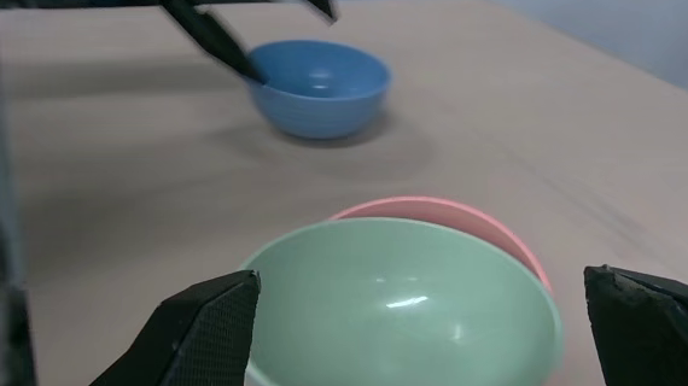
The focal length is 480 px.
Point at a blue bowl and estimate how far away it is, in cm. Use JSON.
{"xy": [326, 88], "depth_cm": 46.5}
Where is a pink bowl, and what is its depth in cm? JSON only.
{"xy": [449, 214], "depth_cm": 26.7}
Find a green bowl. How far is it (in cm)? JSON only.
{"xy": [406, 340], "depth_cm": 24.6}
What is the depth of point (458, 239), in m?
0.25
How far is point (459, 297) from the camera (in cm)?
24.9
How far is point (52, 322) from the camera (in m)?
0.24
